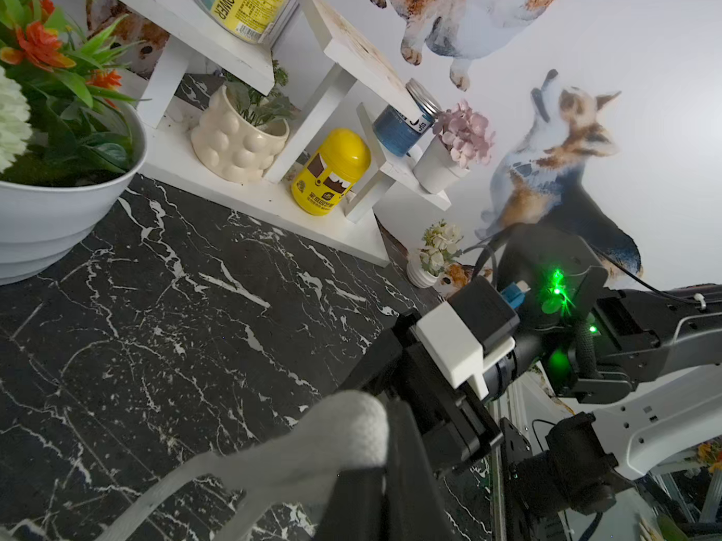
spatial distance the yellow container at (337, 167) to the white flower pot at (236, 147):
13.0cm
true length of the yellow container at (337, 167):
12.8cm
the yellow container at (337, 167) width estimate:
6.7cm
